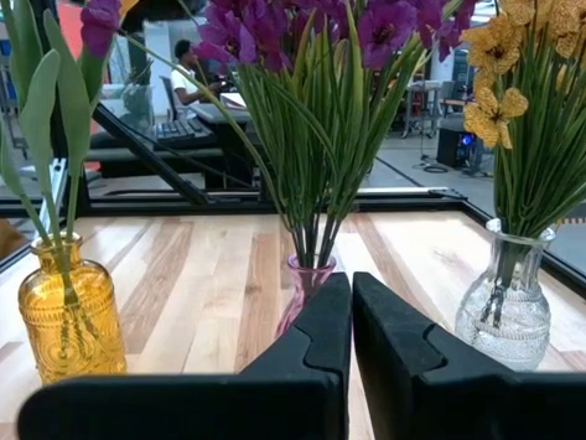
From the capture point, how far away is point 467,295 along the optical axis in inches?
13.90

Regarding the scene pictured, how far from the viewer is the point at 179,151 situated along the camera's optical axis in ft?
3.423

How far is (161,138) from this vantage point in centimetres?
104.4

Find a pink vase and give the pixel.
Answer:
(307, 289)

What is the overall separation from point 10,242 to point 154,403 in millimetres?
880

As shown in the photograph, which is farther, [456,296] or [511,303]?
[456,296]

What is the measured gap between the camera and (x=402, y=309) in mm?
80

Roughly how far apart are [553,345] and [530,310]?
105 mm

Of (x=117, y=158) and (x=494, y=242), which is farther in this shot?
(x=117, y=158)

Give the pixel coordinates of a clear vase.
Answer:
(512, 309)

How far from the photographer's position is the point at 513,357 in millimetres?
324

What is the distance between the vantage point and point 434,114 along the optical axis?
4.925 metres

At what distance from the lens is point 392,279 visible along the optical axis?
0.520 m

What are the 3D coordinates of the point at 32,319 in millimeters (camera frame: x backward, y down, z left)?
(-301, 73, 191)

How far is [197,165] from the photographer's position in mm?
999

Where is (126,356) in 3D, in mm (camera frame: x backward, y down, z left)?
(-379, 127, 155)

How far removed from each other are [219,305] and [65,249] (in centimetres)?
20.0

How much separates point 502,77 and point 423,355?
0.855 feet

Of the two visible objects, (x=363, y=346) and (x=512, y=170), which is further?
(x=512, y=170)
